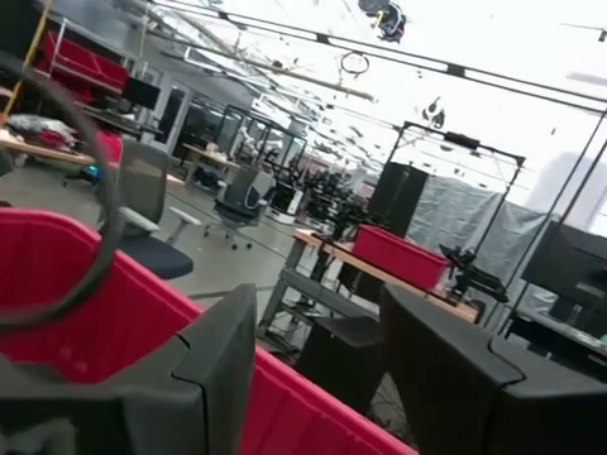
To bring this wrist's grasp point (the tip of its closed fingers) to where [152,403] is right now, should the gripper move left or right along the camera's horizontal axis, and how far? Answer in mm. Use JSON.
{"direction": "left", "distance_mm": 19}

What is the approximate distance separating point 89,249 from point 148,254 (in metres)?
1.767

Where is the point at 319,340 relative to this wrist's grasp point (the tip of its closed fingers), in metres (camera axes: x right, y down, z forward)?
(0.067, 0.517, 1.831)

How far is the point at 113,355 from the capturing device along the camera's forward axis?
1.449ft

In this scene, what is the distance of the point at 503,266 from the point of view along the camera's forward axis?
3804 millimetres

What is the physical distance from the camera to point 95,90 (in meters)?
4.419

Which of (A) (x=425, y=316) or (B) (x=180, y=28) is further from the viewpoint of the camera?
(B) (x=180, y=28)

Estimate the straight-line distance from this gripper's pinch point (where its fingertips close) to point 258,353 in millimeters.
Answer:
294

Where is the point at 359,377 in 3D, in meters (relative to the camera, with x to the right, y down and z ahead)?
(0.274, 0.741, 2.033)

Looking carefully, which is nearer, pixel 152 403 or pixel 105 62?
pixel 152 403

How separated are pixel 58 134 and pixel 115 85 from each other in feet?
8.454

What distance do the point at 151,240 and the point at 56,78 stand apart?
2.960 m

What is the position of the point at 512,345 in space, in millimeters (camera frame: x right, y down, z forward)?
(35, 20, 71)

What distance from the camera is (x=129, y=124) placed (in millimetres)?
4378

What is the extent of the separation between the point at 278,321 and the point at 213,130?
3355 millimetres

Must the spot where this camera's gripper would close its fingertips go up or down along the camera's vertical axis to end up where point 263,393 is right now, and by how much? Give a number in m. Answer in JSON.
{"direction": "down", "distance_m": 0.134}

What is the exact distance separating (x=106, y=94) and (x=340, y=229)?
132.72 inches

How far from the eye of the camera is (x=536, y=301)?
2.422m

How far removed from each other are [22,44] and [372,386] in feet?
14.840

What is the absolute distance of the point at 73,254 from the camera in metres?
0.465

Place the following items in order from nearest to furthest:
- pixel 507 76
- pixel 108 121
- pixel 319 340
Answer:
1. pixel 319 340
2. pixel 507 76
3. pixel 108 121

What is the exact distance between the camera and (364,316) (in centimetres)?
235.0

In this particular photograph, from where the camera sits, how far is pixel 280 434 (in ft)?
1.197

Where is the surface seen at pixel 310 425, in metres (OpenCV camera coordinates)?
(0.005, 0.172, 0.355)

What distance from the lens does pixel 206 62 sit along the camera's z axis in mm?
5380

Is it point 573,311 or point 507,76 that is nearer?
point 573,311

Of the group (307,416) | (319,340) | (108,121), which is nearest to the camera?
(307,416)
